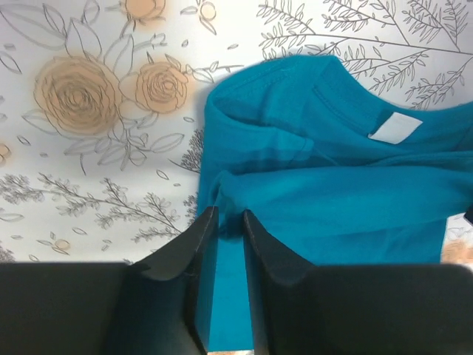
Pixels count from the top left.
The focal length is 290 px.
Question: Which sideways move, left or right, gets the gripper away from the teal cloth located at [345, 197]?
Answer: left

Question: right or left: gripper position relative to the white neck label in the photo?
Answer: left

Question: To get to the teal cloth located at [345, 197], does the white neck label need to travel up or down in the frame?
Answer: down

